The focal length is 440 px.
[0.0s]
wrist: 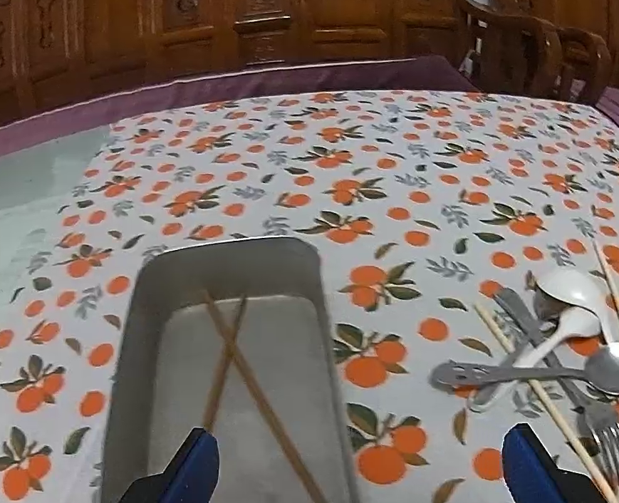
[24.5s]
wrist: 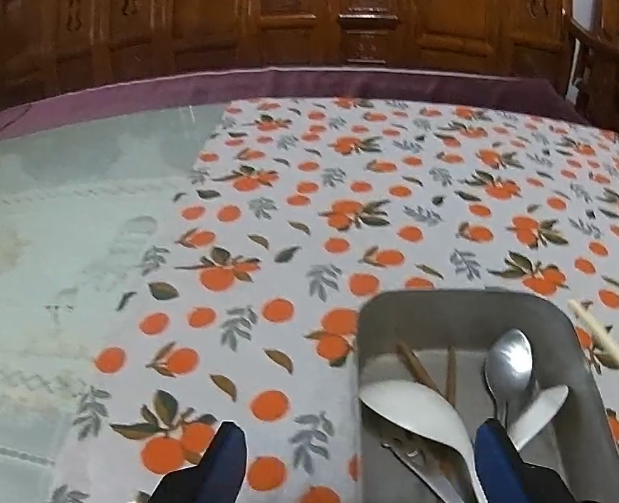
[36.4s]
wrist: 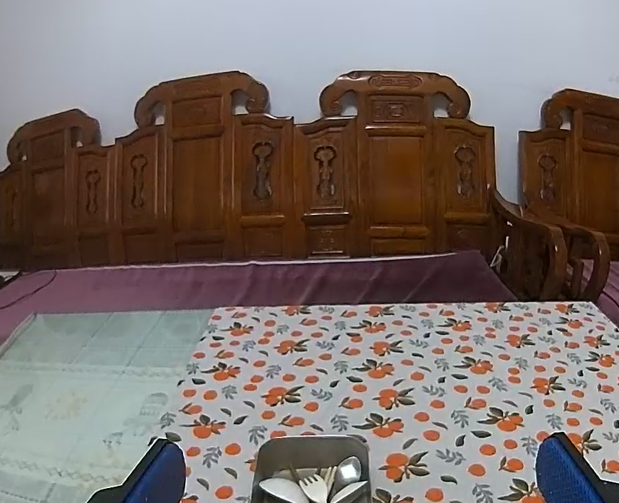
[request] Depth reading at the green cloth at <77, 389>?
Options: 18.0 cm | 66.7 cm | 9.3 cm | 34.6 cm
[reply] 66.7 cm
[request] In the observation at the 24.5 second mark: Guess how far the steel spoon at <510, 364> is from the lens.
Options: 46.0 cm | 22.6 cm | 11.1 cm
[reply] 22.6 cm
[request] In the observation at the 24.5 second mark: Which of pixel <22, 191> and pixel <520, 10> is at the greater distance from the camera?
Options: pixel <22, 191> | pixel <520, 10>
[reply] pixel <520, 10>
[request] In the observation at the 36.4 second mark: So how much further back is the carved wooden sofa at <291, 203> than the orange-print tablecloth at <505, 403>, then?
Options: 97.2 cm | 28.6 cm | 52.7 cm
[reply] 97.2 cm
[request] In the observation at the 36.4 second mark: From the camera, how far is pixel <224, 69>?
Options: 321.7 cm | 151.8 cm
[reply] 151.8 cm
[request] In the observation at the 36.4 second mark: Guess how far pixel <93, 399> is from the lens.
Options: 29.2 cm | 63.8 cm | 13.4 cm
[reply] 63.8 cm
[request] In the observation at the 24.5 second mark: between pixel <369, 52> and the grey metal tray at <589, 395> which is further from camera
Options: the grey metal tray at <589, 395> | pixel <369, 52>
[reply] pixel <369, 52>
